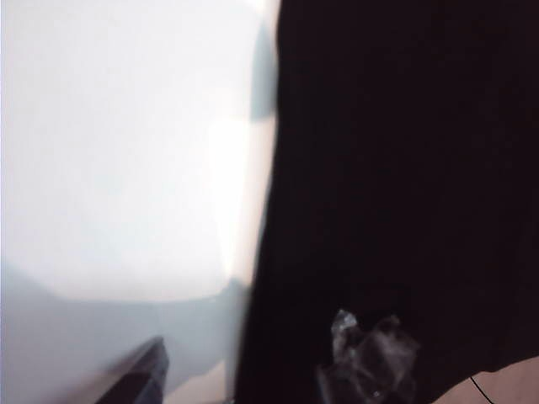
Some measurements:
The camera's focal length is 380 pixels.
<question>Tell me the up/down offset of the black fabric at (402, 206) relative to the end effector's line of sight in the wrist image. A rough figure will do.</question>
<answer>About 11 mm up.</answer>
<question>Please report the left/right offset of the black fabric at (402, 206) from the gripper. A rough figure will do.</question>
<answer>54 mm to the right.</answer>
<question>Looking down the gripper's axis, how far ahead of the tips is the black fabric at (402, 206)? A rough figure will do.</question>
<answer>56 mm.</answer>
